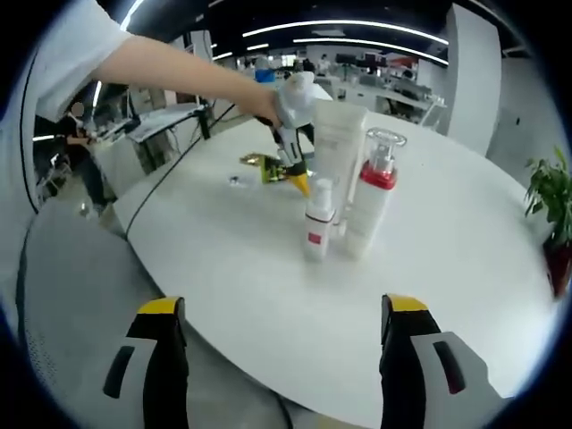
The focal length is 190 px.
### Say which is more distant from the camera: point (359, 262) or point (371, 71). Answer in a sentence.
It would be point (371, 71).

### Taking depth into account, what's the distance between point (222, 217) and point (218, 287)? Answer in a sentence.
I get 133 millimetres.

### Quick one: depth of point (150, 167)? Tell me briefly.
1484 millimetres.

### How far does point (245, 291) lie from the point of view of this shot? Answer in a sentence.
It's 222 millimetres away.

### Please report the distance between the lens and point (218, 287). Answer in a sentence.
The camera is 227 millimetres from point (218, 287).

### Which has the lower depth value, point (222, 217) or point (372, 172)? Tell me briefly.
Looks like point (372, 172).

